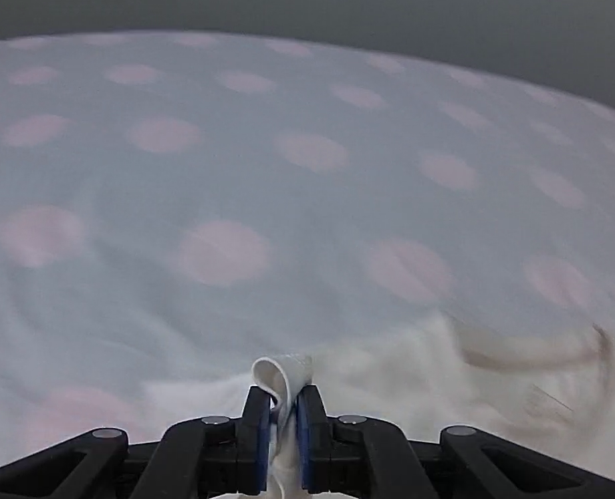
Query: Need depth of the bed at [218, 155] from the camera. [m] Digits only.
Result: 0.462
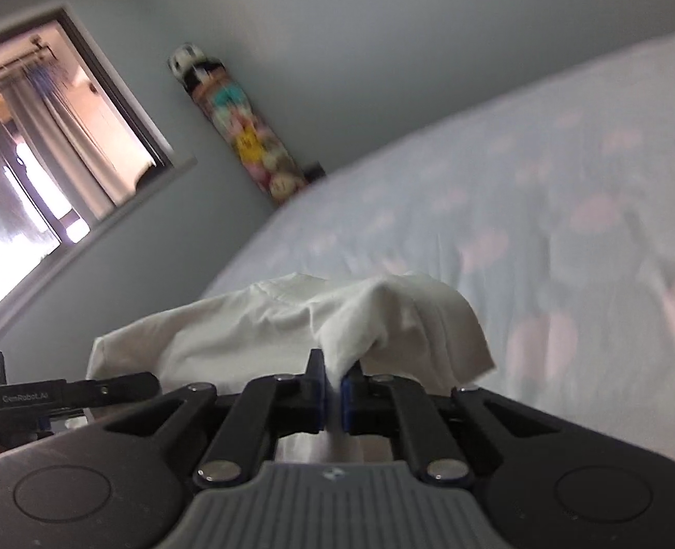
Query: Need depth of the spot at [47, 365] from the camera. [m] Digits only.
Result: 1.289
